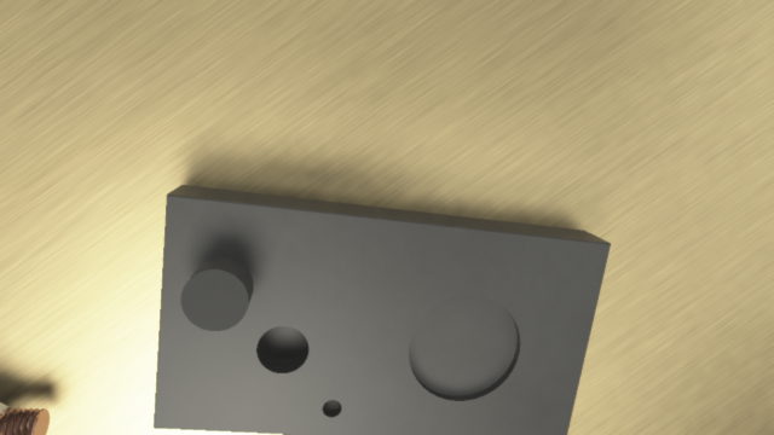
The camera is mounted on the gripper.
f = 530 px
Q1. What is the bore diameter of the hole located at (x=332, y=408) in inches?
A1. 0.3 in

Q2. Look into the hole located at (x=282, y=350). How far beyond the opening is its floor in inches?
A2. 0.4 in

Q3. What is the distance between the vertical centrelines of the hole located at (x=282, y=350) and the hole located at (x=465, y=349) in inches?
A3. 2.5 in

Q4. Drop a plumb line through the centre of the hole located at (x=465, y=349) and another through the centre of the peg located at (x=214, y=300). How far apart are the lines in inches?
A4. 3.4 in

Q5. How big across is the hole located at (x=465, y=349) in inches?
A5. 1.6 in

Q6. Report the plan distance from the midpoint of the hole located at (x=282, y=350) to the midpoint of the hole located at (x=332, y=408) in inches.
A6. 1.1 in

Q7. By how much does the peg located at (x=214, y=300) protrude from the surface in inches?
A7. 0.5 in

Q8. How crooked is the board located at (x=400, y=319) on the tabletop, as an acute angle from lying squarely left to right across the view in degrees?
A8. 8 deg

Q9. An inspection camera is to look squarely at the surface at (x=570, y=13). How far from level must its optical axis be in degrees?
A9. 90 deg

